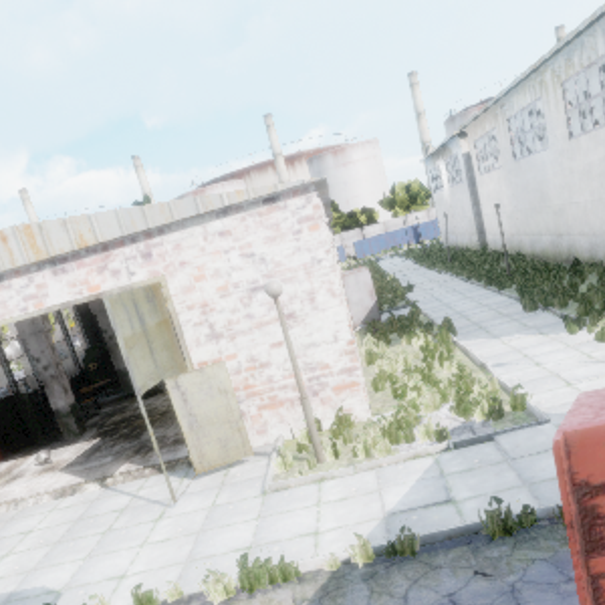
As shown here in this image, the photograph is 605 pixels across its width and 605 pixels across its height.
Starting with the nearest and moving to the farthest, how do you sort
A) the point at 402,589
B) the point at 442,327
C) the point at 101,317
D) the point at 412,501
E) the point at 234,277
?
the point at 402,589
the point at 412,501
the point at 234,277
the point at 442,327
the point at 101,317

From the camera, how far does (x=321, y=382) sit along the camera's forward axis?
1374 centimetres

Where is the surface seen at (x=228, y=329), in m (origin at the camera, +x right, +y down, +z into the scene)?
(-1.54, 0.64, 13.73)

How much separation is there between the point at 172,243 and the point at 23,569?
6860mm

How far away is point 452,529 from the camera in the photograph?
302 inches

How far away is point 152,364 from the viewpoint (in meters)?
12.1

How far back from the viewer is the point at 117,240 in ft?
44.8

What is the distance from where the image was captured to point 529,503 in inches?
319

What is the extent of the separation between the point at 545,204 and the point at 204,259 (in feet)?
71.3

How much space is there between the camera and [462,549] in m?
7.37

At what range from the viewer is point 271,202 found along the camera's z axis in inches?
529

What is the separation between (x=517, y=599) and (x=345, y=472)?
4.95 metres

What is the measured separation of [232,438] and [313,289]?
348 centimetres

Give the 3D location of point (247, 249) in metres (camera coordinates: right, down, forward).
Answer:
(-1.12, -0.99, 13.55)

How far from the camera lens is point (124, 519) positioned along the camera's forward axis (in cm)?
1155

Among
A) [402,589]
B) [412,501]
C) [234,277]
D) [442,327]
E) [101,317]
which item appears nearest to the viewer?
[402,589]

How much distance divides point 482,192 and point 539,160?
39.5 ft

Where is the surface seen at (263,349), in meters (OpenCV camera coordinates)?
(-0.83, 1.06, 13.73)

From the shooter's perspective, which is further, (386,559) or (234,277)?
(234,277)

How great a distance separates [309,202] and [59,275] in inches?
212

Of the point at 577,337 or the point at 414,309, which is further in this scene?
the point at 414,309

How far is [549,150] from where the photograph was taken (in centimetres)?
2882
